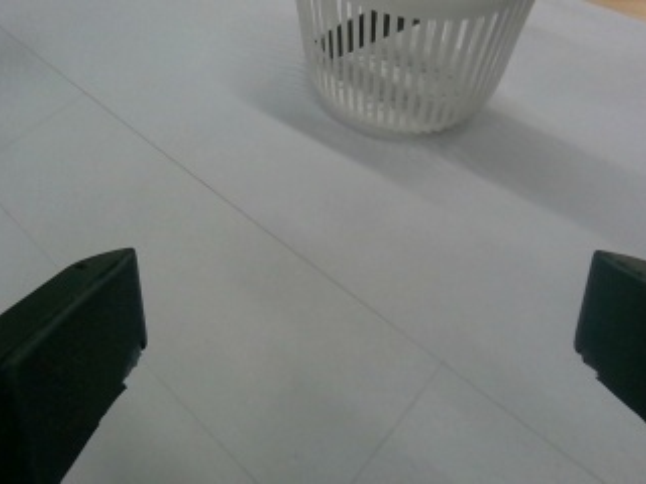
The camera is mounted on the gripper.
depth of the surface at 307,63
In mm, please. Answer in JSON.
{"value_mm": 280}
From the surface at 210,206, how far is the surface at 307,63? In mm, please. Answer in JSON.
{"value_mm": 112}
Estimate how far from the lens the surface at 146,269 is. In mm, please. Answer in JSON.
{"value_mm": 238}
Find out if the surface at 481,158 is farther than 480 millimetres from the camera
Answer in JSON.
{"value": false}
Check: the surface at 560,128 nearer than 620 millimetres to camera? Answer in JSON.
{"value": true}
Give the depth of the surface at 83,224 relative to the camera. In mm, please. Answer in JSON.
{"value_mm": 256}
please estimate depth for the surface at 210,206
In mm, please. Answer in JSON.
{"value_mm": 257}
